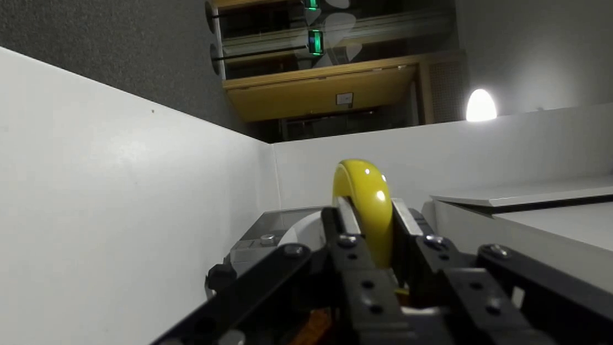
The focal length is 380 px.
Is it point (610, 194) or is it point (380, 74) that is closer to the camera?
point (610, 194)

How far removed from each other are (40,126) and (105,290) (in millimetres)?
163

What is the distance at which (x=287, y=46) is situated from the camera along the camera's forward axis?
4283 millimetres

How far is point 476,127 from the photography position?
1.554 m

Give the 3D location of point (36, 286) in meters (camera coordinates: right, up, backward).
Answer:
(-0.202, -0.085, -0.275)

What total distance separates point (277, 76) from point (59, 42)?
9.241 ft

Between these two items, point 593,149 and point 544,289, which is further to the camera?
point 593,149

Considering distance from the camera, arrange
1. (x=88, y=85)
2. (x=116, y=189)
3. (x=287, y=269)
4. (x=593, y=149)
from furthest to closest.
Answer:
(x=593, y=149) > (x=116, y=189) > (x=88, y=85) > (x=287, y=269)

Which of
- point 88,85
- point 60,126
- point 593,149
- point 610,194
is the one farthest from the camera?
point 593,149

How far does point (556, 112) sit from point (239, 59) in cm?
345.1

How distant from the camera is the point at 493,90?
3.426m

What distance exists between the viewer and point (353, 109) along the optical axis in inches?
205.55

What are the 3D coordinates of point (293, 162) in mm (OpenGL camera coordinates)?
(-57, 44, -1586)

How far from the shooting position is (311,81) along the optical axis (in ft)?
14.101

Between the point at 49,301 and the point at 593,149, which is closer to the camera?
the point at 49,301

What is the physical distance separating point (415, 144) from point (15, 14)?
1631mm

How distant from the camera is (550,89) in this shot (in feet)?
8.619

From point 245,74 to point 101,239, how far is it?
4.403 m

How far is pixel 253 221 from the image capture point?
41.79 inches

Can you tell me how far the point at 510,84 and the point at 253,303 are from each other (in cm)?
355.5

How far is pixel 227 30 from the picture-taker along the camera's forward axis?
14.678 feet

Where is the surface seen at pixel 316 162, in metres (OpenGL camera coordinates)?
(0.043, 0.041, -1.580)

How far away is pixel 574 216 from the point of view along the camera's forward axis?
90.3 centimetres
